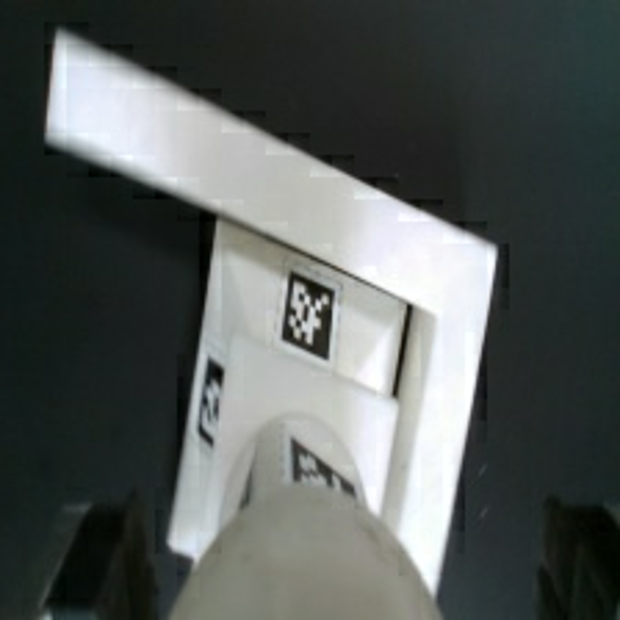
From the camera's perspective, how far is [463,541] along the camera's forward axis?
0.214 m

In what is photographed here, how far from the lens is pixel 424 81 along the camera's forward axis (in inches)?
7.62

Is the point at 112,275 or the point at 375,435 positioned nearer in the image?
the point at 375,435

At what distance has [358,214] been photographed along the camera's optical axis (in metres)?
0.164

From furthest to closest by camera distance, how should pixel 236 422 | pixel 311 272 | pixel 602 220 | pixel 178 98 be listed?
pixel 602 220, pixel 311 272, pixel 178 98, pixel 236 422

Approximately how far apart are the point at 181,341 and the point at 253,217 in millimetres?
55

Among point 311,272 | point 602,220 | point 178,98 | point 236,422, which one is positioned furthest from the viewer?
point 602,220

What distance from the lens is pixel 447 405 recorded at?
175mm

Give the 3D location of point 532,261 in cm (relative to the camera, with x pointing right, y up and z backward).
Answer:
(10.2, 1.1, -20.5)

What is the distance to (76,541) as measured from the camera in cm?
7.3

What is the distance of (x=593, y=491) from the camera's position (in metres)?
0.219

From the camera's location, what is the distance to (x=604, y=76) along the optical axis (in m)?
0.201

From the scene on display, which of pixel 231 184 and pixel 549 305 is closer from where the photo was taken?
pixel 231 184

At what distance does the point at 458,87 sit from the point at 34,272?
0.188 meters

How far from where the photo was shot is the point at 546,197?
203 millimetres

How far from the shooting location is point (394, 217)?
0.165 metres

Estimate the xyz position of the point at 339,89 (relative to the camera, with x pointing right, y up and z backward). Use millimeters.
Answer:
(11, 53, -190)

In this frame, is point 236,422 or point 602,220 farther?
point 602,220

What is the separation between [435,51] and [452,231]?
52 millimetres

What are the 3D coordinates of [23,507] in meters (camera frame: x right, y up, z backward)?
(-0.127, -0.050, -0.191)

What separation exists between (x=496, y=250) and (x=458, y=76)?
0.159ft

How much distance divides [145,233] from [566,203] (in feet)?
0.625

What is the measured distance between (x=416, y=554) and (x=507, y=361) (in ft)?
0.237
